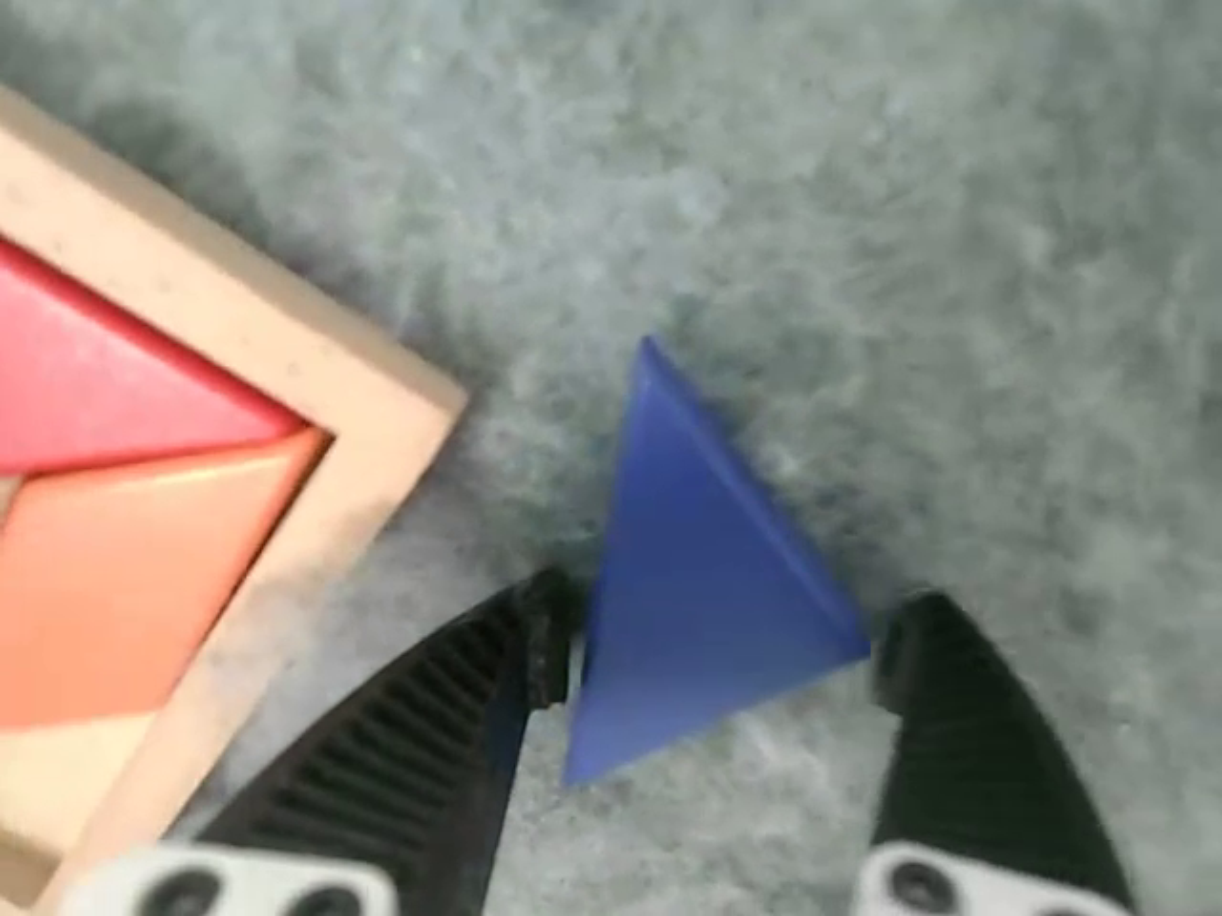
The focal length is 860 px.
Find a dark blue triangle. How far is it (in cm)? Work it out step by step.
Pixel: (688, 554)
Edge pixels: (602, 560), (861, 609)
Span in pixels = sqrt((861 - 602)**2 + (609 - 560)**2) = 264 px
True span ~ 3.4 cm
Depth = focal length * true span / span in pixels = 860 * 3.4 / 264 = 11.1 cm
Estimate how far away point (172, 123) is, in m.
0.086
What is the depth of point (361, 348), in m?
0.089
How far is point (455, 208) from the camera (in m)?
0.089
